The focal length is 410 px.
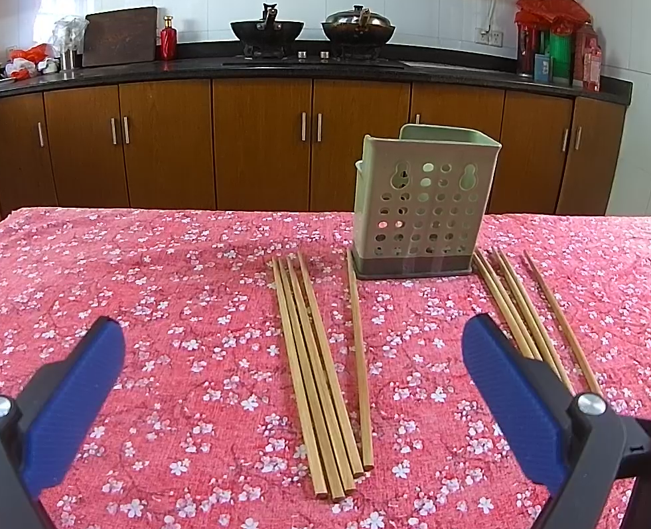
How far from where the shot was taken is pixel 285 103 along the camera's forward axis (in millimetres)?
1401

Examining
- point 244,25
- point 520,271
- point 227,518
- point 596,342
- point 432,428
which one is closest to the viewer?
point 227,518

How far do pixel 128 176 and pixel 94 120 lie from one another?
272 mm

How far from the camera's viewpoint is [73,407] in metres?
0.077

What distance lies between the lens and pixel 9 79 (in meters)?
1.488

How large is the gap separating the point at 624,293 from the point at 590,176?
1634mm

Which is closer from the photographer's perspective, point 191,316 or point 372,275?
point 191,316

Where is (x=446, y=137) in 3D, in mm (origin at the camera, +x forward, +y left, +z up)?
(390, -126, 127)

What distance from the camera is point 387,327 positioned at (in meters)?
0.335

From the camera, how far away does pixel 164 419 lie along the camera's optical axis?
23.6cm

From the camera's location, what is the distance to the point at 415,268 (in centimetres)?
40.7

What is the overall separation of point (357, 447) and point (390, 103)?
4.634 feet

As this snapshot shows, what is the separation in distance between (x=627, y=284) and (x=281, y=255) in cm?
42.1

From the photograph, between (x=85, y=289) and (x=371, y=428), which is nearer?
(x=371, y=428)

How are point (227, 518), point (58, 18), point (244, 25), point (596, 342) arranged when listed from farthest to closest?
point (58, 18) > point (244, 25) > point (596, 342) > point (227, 518)

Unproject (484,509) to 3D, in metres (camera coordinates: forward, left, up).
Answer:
(0.191, -0.092, -0.143)

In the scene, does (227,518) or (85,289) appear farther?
(85,289)

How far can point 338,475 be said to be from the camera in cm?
21.2

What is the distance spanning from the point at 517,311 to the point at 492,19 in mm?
2053

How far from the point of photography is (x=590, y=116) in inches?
58.61

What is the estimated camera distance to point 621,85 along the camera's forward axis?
1.461 meters

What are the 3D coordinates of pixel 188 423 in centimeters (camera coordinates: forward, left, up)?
(23.6, 8.4, -10.4)

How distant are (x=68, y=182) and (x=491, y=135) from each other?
1.801 m
